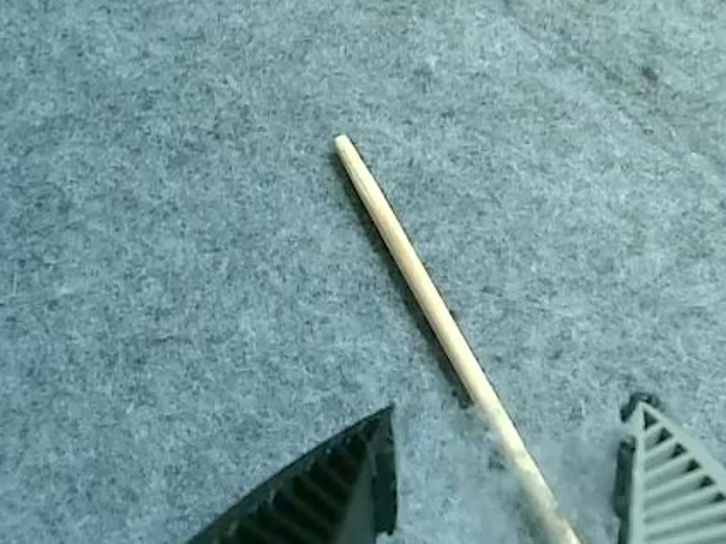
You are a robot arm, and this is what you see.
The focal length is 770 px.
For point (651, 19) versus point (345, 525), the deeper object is point (651, 19).
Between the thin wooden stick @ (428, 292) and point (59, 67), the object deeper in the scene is point (59, 67).
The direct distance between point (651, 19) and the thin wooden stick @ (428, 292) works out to 105 mm.
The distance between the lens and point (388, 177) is 208 mm.
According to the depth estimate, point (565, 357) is 188 mm from the camera.
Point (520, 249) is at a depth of 199 mm.
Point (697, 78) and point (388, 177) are 91 mm apart.
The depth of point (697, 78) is 213 mm.
